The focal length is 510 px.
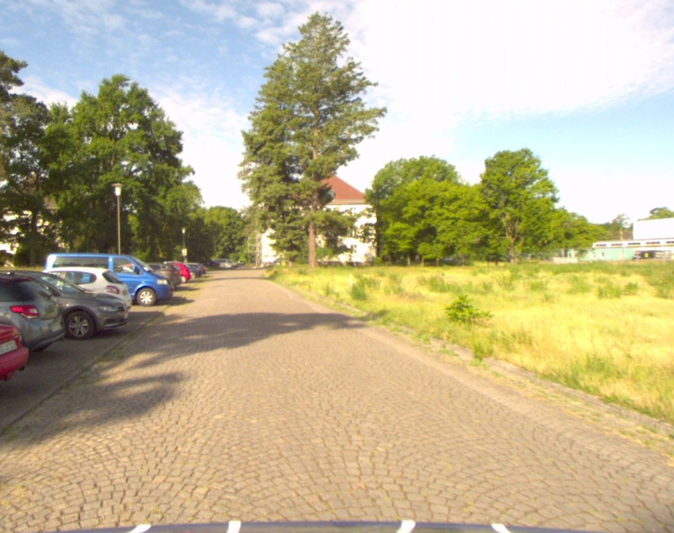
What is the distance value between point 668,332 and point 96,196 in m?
62.1

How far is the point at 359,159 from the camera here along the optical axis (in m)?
58.1

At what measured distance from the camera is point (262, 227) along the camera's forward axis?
61.5 meters

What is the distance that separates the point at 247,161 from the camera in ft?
205

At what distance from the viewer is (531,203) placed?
49.1 meters

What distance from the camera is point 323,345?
10.4 metres

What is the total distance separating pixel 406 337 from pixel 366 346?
1.54 meters

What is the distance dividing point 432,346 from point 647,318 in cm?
662

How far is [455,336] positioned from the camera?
10230 millimetres

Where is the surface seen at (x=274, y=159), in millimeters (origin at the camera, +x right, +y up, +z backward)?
(-7613, 12389, -59196)

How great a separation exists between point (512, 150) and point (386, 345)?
46862 millimetres

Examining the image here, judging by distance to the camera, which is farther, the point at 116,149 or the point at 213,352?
the point at 116,149

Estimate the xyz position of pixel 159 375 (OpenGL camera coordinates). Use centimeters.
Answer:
(-265, -163, -727)

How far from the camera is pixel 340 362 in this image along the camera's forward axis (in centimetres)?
861

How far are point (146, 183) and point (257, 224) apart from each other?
16.7 meters

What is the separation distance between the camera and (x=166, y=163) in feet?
240

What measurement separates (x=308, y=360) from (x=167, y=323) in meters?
6.54

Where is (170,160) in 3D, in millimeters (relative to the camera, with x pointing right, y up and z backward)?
(-23988, 15263, -70224)

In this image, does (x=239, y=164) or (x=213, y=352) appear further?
(x=239, y=164)

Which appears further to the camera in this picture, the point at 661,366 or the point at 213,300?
the point at 213,300

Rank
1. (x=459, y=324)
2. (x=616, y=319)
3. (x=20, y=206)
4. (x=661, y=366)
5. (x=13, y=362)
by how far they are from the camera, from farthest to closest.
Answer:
1. (x=20, y=206)
2. (x=616, y=319)
3. (x=459, y=324)
4. (x=661, y=366)
5. (x=13, y=362)

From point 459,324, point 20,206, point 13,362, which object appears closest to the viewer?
point 13,362

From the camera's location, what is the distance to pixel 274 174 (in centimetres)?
5913
